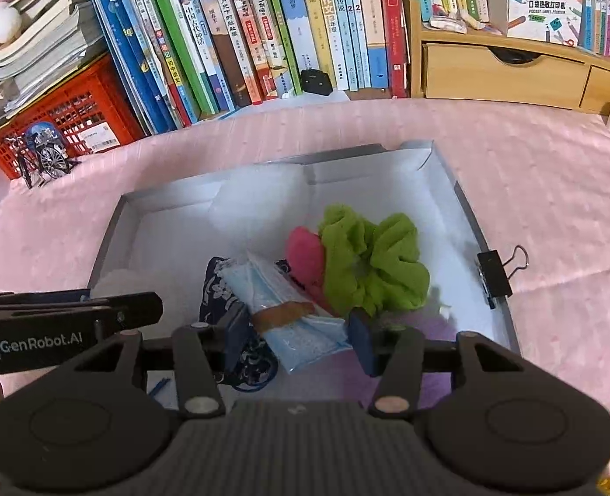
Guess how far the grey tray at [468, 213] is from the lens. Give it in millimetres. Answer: 211 mm
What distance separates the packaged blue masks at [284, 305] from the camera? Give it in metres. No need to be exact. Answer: 0.14 m
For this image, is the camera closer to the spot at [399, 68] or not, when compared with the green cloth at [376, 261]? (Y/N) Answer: N
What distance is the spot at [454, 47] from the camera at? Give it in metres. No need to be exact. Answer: 0.28 m
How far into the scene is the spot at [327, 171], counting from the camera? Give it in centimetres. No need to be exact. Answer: 27 cm
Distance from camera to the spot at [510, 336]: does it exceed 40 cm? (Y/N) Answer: N
